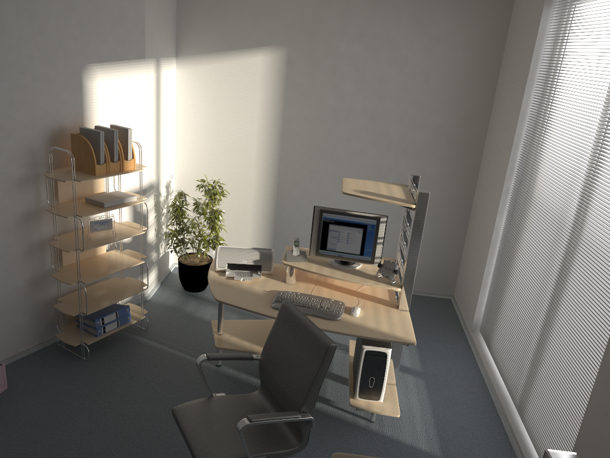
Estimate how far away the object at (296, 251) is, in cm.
383.9
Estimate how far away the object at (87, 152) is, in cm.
370.9
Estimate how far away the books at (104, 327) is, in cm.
418.5
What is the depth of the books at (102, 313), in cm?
417.2
